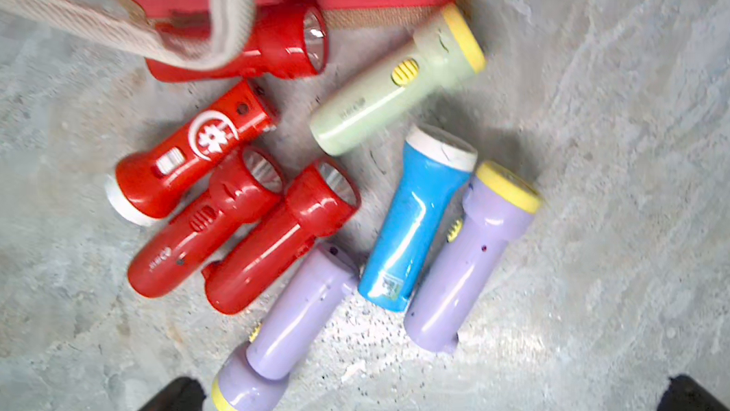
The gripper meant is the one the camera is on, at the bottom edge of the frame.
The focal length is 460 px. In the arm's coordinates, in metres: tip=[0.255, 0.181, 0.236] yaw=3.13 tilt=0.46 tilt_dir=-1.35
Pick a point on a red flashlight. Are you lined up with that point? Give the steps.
Red flashlight: at (321, 201)
Going straight down, the gripper lands at: (457, 218)
Gap right in the image ≈ -0.089 m
Gap up in the image ≈ 0.010 m
Image right, in the arm's axes = (cos(yaw), sin(yaw)) = (cos(3.13), sin(3.13)) = (-1.000, 0.012)
Image up, in the arm's axes = (-sin(yaw), cos(yaw)) = (-0.012, -1.000)
Move = gap right * image right + gap up * image up = -0.089 * (-1.000, 0.012) + 0.010 * (-0.012, -1.000) = (0.089, -0.011) m
New position = tip + move = (0.255, 0.181) + (0.089, -0.011) = (0.344, 0.170) m
Distance to move = sqrt(0.089^2 + (-0.011)^2) = 0.090 m
Lined up (within 0.02 m)? 0.090 >= 0.02, so no
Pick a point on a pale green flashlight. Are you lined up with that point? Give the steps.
Pale green flashlight: at (439, 57)
Going straight down, the gripper lands at: (457, 218)
Gap right in the image ≈ -0.012 m
Gap up in the image ≈ 0.096 m
Image right, in the arm's axes = (cos(yaw), sin(yaw)) = (cos(3.13), sin(3.13)) = (-1.000, 0.012)
Image up, in the arm's axes = (-sin(yaw), cos(yaw)) = (-0.012, -1.000)
Move = gap right * image right + gap up * image up = -0.012 * (-1.000, 0.012) + 0.096 * (-0.012, -1.000) = (0.011, -0.096) m
New position = tip + move = (0.255, 0.181) + (0.011, -0.096) = (0.266, 0.085) m
Distance to move = sqrt(0.011^2 + (-0.096)^2) = 0.097 m
Lined up (within 0.02 m)? 0.097 >= 0.02, so no
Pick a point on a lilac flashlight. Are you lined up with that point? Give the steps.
Lilac flashlight: at (499, 201)
Going straight down, the gripper lands at: (457, 218)
Gap right in the image ≈ 0.026 m
Gap up in the image ≈ 0.012 m
Image right, in the arm's axes = (cos(yaw), sin(yaw)) = (cos(3.13), sin(3.13)) = (-1.000, 0.012)
Image up, in the arm's axes = (-sin(yaw), cos(yaw)) = (-0.012, -1.000)
Move = gap right * image right + gap up * image up = 0.026 * (-1.000, 0.012) + 0.012 * (-0.012, -1.000) = (-0.026, -0.012) m
New position = tip + move = (0.255, 0.181) + (-0.026, -0.012) = (0.229, 0.169) m
Distance to move = sqrt((-0.026)^2 + (-0.012)^2) = 0.029 m
Lined up (within 0.02 m)? 0.029 >= 0.02, so no
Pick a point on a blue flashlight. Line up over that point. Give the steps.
Blue flashlight: at (439, 158)
Going straight down, the gripper lands at: (457, 218)
Gap right in the image ≈ -0.011 m
Gap up in the image ≈ 0.038 m
Image right, in the arm's axes = (cos(yaw), sin(yaw)) = (cos(3.13), sin(3.13)) = (-1.000, 0.012)
Image up, in the arm's axes = (-sin(yaw), cos(yaw)) = (-0.012, -1.000)
Move = gap right * image right + gap up * image up = -0.011 * (-1.000, 0.012) + 0.038 * (-0.012, -1.000) = (0.011, -0.038) m
New position = tip + move = (0.255, 0.181) + (0.011, -0.038) = (0.266, 0.143) m
Distance to move = sqrt(0.011^2 + (-0.038)^2) = 0.040 m
Lined up already (within 0.02 m)? 0.040 >= 0.02, so no
